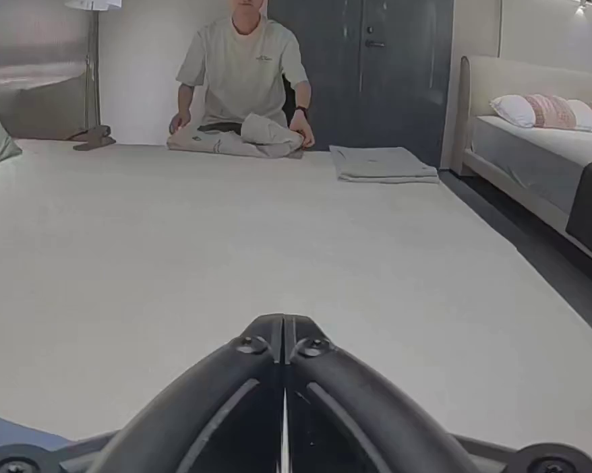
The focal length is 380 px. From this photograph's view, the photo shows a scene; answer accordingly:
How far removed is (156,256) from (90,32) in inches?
103.73

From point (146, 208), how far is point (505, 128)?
220.5cm

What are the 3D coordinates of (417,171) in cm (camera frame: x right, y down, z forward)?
(34.8, -17.8, 105.4)

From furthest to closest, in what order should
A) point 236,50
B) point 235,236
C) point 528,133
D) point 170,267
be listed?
point 528,133 > point 236,50 > point 235,236 > point 170,267

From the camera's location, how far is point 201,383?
0.273ft

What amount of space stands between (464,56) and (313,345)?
10.062ft

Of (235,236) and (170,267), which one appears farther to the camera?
(235,236)

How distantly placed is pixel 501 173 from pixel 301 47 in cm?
164.6

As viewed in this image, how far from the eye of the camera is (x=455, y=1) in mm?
2373

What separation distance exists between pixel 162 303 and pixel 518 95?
9.537 feet

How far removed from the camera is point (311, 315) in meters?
0.52

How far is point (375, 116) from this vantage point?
9.116ft

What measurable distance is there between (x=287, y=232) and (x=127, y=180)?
19.87 inches

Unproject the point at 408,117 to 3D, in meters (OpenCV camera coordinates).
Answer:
(0.881, -0.900, 2.788)

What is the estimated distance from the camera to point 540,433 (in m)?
0.32

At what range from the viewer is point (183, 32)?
7.963 ft

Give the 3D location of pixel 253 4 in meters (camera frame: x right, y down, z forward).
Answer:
(-0.175, -0.917, 1.325)

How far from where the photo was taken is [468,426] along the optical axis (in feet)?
1.14

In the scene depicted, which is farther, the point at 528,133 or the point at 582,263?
the point at 528,133

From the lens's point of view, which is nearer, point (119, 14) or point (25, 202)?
point (25, 202)

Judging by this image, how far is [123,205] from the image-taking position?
80.4 centimetres

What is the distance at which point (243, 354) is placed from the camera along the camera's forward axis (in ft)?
0.32

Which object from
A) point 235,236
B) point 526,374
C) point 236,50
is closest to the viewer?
point 526,374
